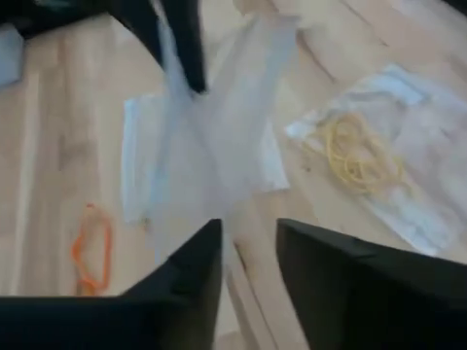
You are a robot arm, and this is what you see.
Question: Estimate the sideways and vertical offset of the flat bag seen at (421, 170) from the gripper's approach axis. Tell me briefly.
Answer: You'd move 16.1 cm to the right and 3.2 cm down.

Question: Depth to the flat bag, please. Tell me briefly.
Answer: Roughly 26.6 cm from the viewpoint.

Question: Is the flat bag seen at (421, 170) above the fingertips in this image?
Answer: Yes.

